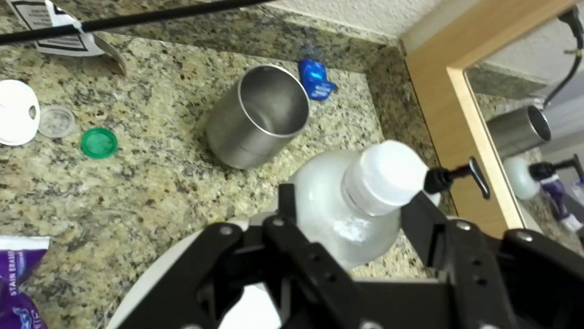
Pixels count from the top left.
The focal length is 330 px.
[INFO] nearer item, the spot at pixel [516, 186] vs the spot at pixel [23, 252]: The spot at pixel [23, 252].
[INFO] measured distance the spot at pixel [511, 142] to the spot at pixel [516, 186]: 6.8 centimeters.
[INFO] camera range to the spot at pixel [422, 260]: 14.2 centimeters.
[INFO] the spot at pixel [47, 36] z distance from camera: 27.7 centimeters.
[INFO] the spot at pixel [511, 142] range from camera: 52.6 centimeters.
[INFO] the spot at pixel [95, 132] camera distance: 33.7 centimeters.
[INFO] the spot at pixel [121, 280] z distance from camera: 30.7 centimeters.
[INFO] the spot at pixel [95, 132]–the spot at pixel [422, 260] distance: 32.8 centimeters.
